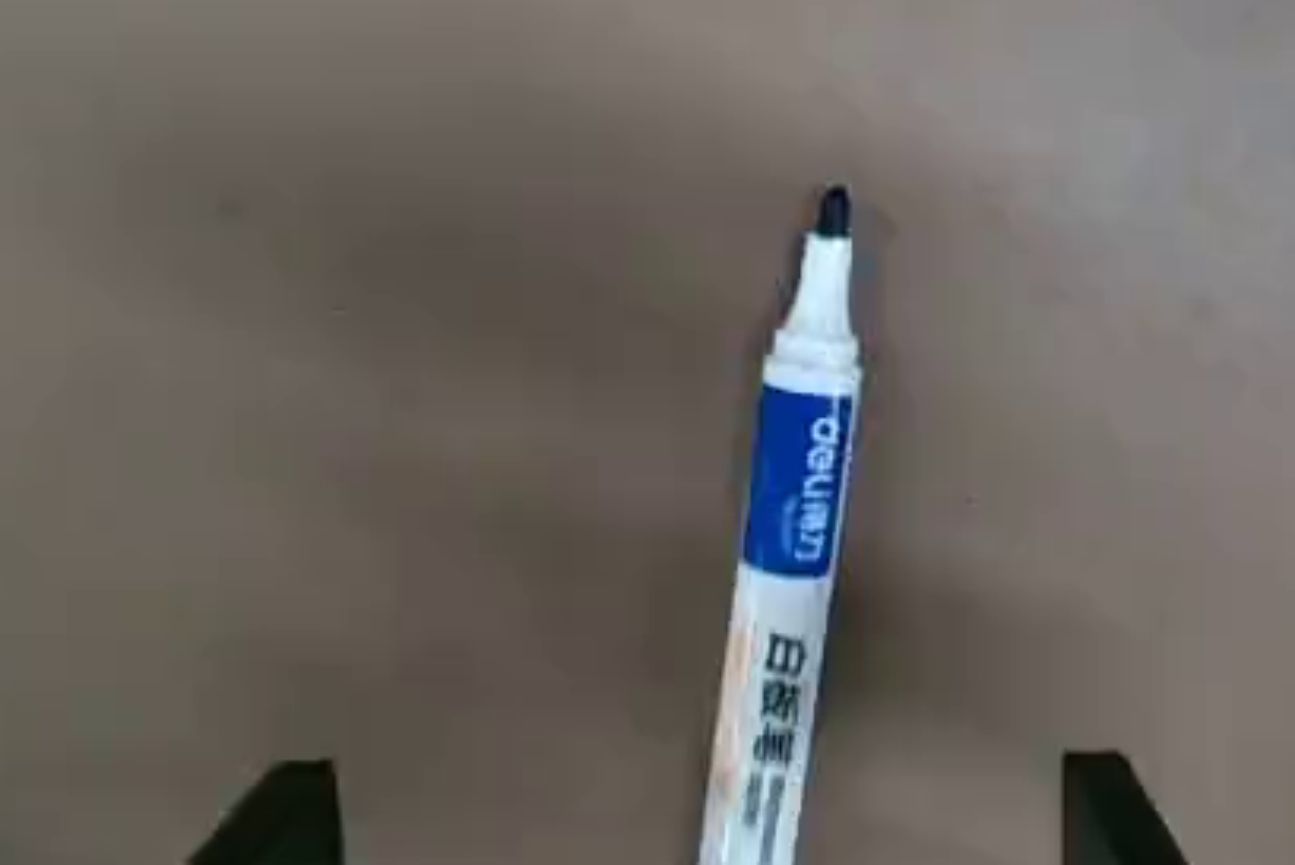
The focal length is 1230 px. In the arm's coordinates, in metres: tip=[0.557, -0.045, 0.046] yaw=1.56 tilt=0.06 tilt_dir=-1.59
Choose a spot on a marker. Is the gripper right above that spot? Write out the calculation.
Marker: pixel (777, 644)
Where the gripper would land: (737, 664)
Offset right in the picture ≈ 0.006 m
Offset up in the picture ≈ 0.003 m
Picture right, in the arm's axes = (cos(yaw), sin(yaw)) = (cos(1.56), sin(1.56)) = (0.011, 1.000)
Picture up, in the arm's axes = (-sin(yaw), cos(yaw)) = (-1.000, 0.011)
Move = offset right × picture right + offset up × picture up = 0.006 × (0.011, 1.000) + 0.003 × (-1.000, 0.011) = (-0.003, 0.006) m
New position = tip + move = (0.557, -0.045) + (-0.003, 0.006) = (0.554, -0.039) m
Length of the move = √((-0.003)² + 0.006²) = 0.007 m
Lined up (within 0.02 m)? 0.007 < 0.02, so yes
